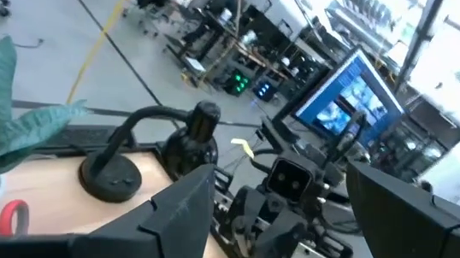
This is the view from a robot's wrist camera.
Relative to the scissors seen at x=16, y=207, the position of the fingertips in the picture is higher.
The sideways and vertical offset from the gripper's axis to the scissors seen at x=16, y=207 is 266 millimetres left and 131 millimetres down.
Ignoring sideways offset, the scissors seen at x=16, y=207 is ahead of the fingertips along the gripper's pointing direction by 149 millimetres.
